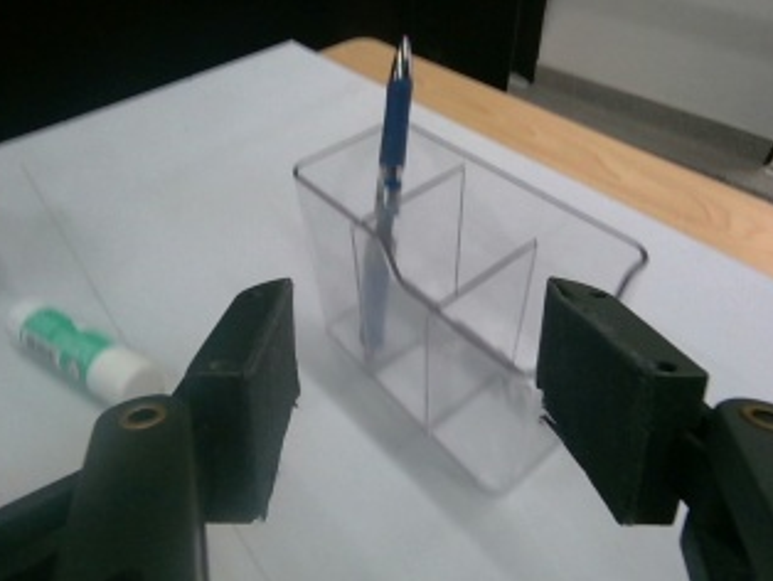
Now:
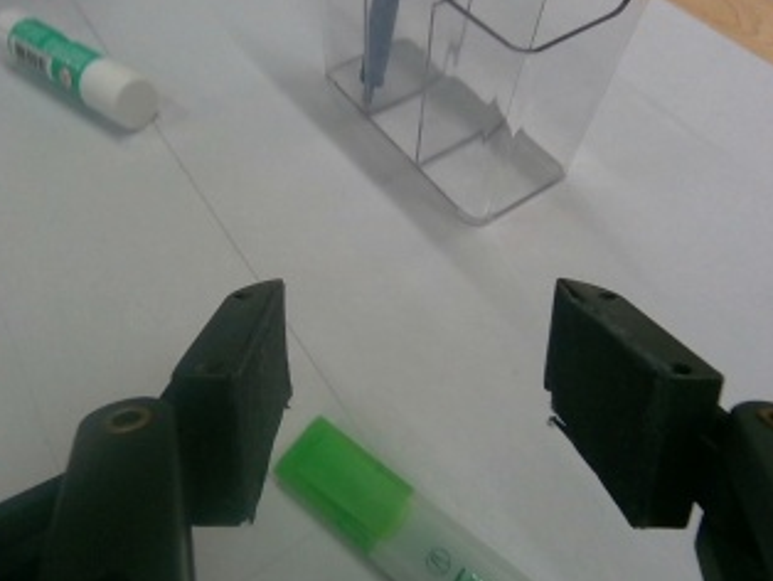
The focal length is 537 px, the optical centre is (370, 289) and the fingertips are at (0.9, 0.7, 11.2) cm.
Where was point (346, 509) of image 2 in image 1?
out of view
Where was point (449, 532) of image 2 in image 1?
out of view
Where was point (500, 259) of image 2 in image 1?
[527, 534]
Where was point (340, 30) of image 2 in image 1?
[336, 278]
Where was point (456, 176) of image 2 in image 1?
[469, 436]
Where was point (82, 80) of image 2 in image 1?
[89, 373]
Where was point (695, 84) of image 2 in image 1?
[687, 297]
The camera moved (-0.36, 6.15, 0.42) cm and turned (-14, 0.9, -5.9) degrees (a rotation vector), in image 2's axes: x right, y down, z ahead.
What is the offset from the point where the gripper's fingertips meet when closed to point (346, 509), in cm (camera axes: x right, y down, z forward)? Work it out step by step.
Same point in image 1: out of view, so can't triangulate
Estimated depth ≈ 16.1 cm
Right of the camera = (x − centre x) × depth / focal length = (346 − 370) × 16.1 / 537 = -0.7 cm
Down from the camera = (y − centre y) × depth / focal length = (509 − 289) × 16.1 / 537 = 6.6 cm
From the fingertips = (right, down, depth) − fingertips = (-0.7, 6.6, 16.1) − (0.9, 0.7, 11.2) = (-1.6, 5.9, 4.9) cm
If I closed now, would that point be between the fingertips? no
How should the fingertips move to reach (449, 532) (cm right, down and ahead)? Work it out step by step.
Same point in image 1: out of view, so can't triangulate
Estimated depth ≈ 15.8 cm
Right of the camera = (x − centre x) × depth / focal length = (449 − 370) × 15.8 / 537 = 2.3 cm
Down from the camera = (y − centre y) × depth / focal length = (532 − 289) × 15.8 / 537 = 7.1 cm
From the fingertips = (right, down, depth) − fingertips = (2.3, 7.1, 15.8) − (0.9, 0.7, 11.2) = (1.4, 6.4, 4.6) cm
If I closed now, would that point be between the fingertips? no
